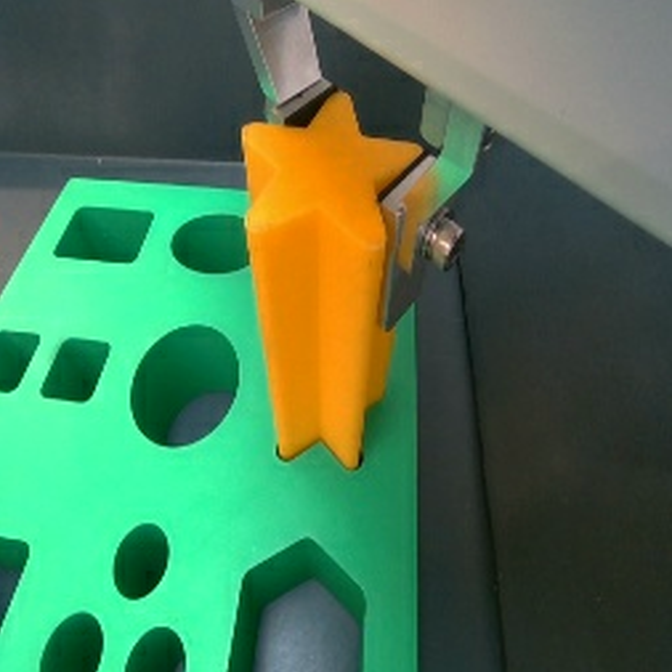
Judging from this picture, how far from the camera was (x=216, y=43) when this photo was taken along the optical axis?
12.74 inches

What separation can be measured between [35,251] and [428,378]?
24.6 cm

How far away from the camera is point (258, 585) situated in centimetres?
17.8

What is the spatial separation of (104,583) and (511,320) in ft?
0.770

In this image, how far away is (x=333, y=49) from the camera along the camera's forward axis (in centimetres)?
31.7

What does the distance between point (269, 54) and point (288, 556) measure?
0.465 feet

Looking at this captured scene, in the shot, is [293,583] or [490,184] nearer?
[293,583]

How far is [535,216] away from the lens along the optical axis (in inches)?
10.59

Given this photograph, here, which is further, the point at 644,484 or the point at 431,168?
the point at 644,484

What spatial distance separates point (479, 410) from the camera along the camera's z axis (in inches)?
9.90

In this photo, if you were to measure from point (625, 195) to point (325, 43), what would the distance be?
29.7cm

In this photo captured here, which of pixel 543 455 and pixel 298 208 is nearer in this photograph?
pixel 298 208

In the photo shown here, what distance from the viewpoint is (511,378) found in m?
0.242

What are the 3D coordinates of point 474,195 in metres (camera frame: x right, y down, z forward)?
(0.108, -0.083, 0.326)

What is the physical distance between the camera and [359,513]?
0.568 feet

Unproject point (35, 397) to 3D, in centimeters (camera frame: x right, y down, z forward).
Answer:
(-14.6, 2.2, 19.7)

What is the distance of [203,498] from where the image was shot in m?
0.176

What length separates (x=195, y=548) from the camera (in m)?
0.166

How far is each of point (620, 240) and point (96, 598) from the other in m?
0.274

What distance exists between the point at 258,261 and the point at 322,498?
0.094 meters

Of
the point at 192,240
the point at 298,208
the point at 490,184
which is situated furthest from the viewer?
the point at 490,184

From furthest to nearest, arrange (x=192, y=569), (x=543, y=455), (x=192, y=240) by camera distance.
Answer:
(x=192, y=240) > (x=543, y=455) > (x=192, y=569)

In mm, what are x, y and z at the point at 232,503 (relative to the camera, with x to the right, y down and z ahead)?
(-44, 53, 175)
